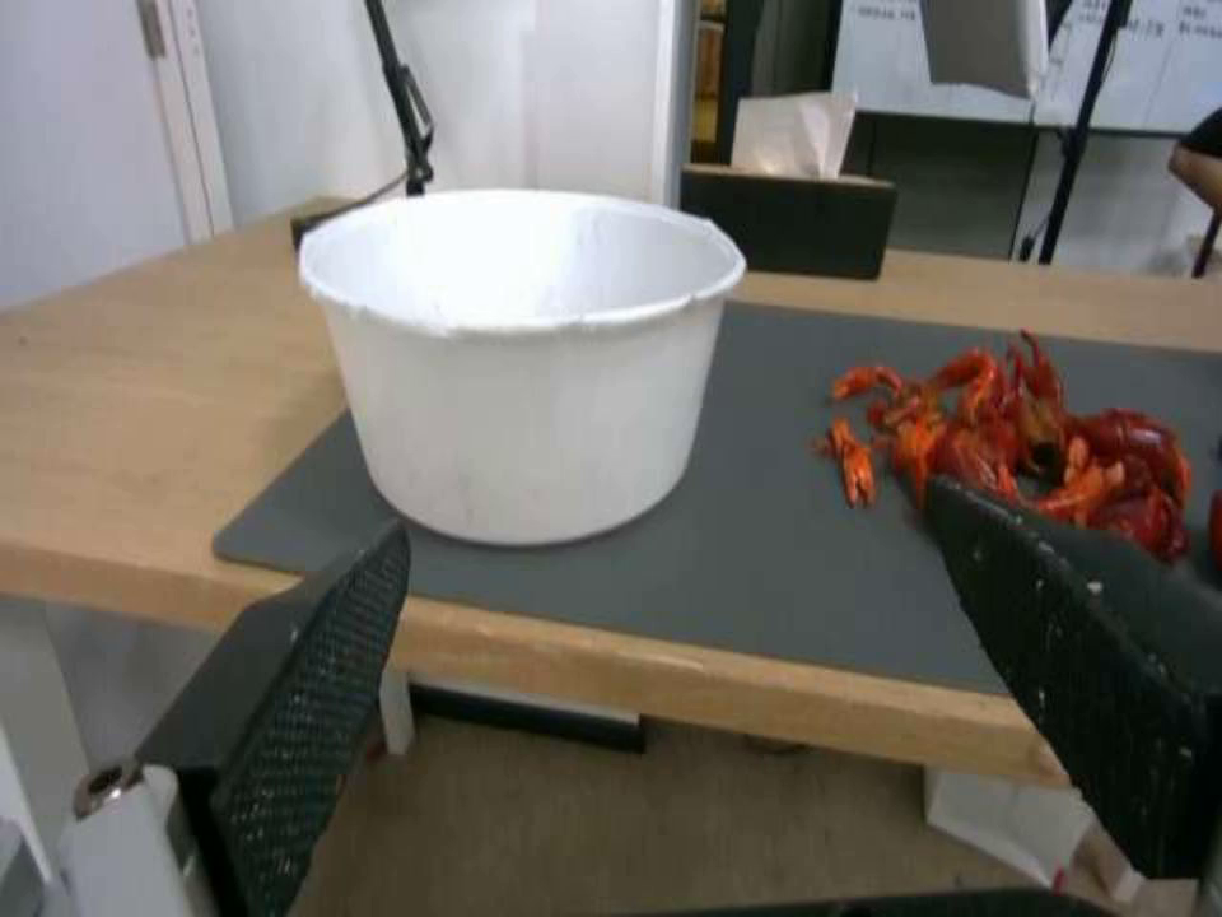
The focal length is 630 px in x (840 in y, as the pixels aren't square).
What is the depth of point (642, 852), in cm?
103.3
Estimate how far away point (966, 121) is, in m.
2.394
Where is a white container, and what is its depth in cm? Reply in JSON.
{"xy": [528, 348], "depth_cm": 26.3}
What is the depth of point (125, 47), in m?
0.661
